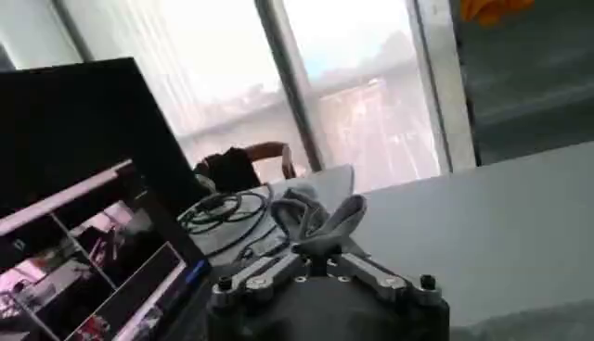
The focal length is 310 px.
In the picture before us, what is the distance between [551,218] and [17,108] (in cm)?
73.7

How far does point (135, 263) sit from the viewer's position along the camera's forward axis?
0.42m

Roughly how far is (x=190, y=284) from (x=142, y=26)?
1.87 m

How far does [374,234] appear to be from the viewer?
1.585 ft

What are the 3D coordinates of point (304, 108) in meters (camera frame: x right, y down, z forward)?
(0.040, -0.380, 1.778)

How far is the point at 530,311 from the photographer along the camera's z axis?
281mm

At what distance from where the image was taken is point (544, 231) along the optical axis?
1.205ft

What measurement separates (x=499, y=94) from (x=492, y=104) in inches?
4.22

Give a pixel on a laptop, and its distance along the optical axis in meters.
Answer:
(83, 213), 0.390 meters

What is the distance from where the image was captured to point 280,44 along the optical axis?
1675mm

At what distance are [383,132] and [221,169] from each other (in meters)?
0.92

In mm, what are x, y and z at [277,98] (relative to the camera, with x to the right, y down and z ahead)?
(-124, -447, 1808)

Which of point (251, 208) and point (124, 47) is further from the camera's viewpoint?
point (124, 47)

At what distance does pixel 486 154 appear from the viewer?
1.41 m

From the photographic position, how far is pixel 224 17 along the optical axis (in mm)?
1699

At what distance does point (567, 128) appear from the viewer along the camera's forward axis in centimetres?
129.8

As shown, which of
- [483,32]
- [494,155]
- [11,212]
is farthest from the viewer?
[494,155]
